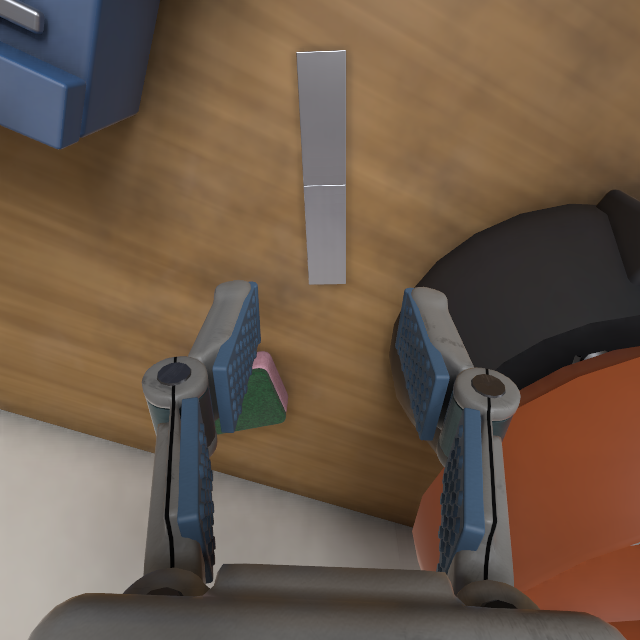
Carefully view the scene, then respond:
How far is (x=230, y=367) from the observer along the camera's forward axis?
0.352 ft

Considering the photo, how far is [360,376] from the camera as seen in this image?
40.4 cm

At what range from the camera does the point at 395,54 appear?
258 millimetres

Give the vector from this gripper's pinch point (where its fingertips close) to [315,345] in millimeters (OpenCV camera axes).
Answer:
(-7, 17, 248)

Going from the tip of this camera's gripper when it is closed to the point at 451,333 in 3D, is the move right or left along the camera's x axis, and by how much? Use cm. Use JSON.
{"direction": "right", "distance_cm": 3.4}

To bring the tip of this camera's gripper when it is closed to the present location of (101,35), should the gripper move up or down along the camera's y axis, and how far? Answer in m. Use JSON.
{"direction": "up", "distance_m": 0.135}

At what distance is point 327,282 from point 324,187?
3.01 inches

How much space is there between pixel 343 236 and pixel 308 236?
26mm

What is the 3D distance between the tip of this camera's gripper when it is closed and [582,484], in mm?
114

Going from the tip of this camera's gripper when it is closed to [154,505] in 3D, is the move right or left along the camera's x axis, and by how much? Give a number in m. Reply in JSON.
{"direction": "left", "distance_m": 0.035}

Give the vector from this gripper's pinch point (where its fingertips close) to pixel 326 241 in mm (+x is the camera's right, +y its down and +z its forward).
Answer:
(2, -65, 188)

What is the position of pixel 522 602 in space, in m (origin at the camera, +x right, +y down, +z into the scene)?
(0.030, 0.041, 0.063)

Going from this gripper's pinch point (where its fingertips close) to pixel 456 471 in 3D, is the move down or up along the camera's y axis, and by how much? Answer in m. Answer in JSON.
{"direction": "down", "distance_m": 0.026}

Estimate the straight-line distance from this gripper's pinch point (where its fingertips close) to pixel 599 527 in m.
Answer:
0.118

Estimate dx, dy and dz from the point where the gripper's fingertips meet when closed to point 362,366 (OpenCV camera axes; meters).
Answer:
(0.037, 0.038, 0.261)

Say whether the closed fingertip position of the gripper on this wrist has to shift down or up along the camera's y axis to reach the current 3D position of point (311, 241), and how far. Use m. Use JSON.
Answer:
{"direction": "up", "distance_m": 0.065}

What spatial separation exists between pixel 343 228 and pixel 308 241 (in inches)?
1.12

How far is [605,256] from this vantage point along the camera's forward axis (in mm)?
268

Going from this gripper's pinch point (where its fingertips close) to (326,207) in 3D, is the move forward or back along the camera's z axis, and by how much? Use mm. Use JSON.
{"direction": "forward", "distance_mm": 173}

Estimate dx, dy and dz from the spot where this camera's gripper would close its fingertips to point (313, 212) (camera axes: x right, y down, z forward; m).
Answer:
(-0.008, -0.084, 0.175)
